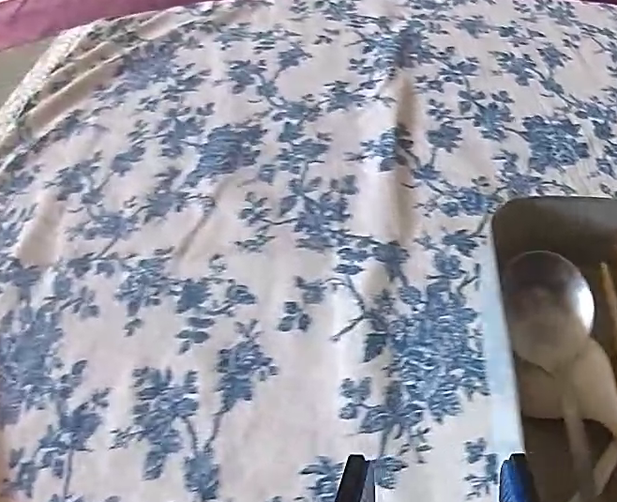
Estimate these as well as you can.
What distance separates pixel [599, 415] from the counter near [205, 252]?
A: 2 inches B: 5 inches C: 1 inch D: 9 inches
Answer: D
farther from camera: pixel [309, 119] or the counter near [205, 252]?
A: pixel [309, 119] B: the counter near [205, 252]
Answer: A
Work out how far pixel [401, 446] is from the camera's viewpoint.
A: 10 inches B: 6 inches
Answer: A
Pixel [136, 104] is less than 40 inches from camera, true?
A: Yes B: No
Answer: A
